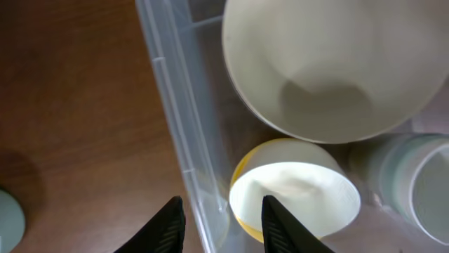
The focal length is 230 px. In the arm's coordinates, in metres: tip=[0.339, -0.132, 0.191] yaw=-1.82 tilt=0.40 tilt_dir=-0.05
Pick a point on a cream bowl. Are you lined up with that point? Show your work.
Cream bowl: at (295, 200)
Going straight down, the gripper lands at: (237, 142)
Offset right in the picture ≈ 0.066 m
Offset up in the picture ≈ -0.057 m
Picture right, in the arm's axes = (cos(yaw), sin(yaw)) = (cos(-1.82), sin(-1.82)) = (-0.247, -0.969)
Picture up, in the arm's axes = (-sin(yaw), cos(yaw)) = (0.969, -0.247)
Move = offset right × picture right + offset up × picture up = 0.066 × (-0.247, -0.969) + (-0.057) × (0.969, -0.247) = (-0.072, -0.050) m
Goal = tip + move = (0.339, -0.132) + (-0.072, -0.050) = (0.267, -0.182) m
Length of the move = √((-0.072)² + (-0.050)²) = 0.088 m
Lined up (within 0.02 m)? 0.088 ≥ 0.02, so no
